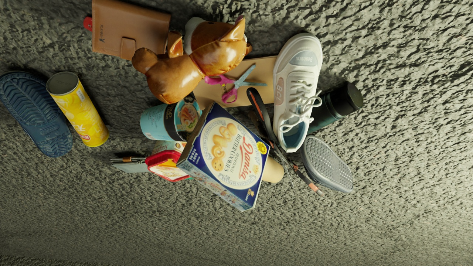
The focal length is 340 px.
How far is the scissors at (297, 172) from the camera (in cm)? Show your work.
Opposite edges: (274, 150), (322, 196)
Actual size parallel to the image plane: about 18.0 cm
Apparent size = sqrt((322 - 274)^2 + (196 - 150)^2) = 66 px
Distance from the camera = focal length * actual size / apparent size = 340 * 18.0 / 66 = 92.7 cm
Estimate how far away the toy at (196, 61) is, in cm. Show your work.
Opposite edges: (146, 81), (245, 24)
Actual size parallel to the image plane: about 19.8 cm
Apparent size = sqrt((245 - 146)^2 + (81 - 24)^2) = 114 px
Distance from the camera = focal length * actual size / apparent size = 340 * 19.8 / 114 = 59.1 cm
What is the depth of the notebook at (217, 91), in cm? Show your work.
Opposite edges: (193, 90), (272, 83)
Actual size parallel to the image plane: about 17.1 cm
Apparent size = sqrt((272 - 193)^2 + (90 - 83)^2) = 79 px
Distance from the camera = focal length * actual size / apparent size = 340 * 17.1 / 79 = 73.6 cm
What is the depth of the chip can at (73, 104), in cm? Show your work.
Opposite edges: (55, 73), (103, 142)
Actual size parallel to the image plane: about 20.4 cm
Apparent size = sqrt((103 - 55)^2 + (142 - 73)^2) = 84 px
Distance from the camera = focal length * actual size / apparent size = 340 * 20.4 / 84 = 82.6 cm
